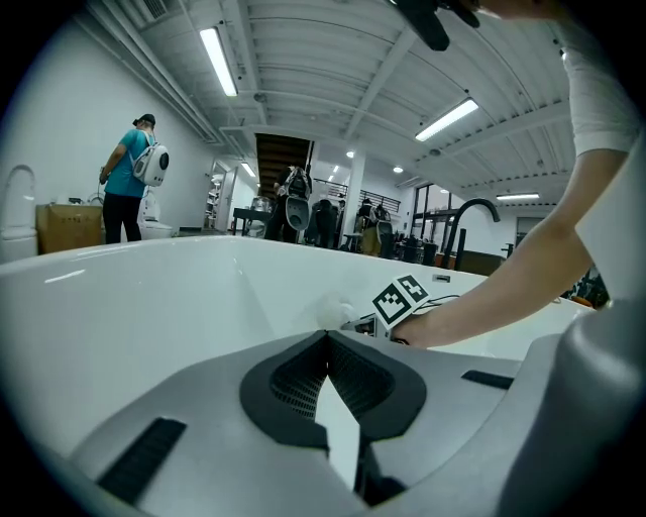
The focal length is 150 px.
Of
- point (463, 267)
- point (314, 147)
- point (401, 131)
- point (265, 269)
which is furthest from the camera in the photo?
point (314, 147)

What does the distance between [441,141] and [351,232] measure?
2543 mm

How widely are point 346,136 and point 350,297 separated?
324.1cm

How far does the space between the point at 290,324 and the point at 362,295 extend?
0.751 feet

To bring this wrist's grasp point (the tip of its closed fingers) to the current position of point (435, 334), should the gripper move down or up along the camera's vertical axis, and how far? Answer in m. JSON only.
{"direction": "down", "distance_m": 0.066}

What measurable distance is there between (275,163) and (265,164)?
9.72 inches

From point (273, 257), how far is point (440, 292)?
0.604 m

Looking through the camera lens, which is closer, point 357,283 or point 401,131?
point 357,283

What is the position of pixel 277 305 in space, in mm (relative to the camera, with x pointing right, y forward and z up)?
(-129, 401, -132)

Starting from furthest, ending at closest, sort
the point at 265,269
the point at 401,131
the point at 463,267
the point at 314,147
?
the point at 314,147, the point at 401,131, the point at 463,267, the point at 265,269

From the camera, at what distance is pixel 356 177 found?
2.829 m

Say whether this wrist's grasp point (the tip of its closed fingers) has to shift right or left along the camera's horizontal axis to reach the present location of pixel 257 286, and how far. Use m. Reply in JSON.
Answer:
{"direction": "left", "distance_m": 0.187}

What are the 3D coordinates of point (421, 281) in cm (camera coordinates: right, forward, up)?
(33.9, 47.5, -8.1)

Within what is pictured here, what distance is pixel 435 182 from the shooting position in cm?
319.9

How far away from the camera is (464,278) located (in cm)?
51.7

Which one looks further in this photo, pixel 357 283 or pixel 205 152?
pixel 205 152

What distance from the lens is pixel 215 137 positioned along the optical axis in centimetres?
237.1

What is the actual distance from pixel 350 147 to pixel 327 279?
3.400 metres

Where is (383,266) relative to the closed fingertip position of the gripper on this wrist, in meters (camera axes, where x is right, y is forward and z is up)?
(0.174, 0.342, 0.028)

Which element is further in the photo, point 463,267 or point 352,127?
point 352,127

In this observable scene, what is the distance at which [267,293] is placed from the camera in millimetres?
396

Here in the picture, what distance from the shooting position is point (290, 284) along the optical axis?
0.406m

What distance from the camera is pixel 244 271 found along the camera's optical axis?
1.256 feet

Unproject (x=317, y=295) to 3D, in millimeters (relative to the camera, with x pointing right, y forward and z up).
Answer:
(-18, 420, -106)

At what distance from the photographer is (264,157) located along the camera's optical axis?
3199 millimetres

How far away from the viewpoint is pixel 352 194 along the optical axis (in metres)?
2.865

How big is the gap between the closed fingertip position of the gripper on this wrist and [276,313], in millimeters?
339
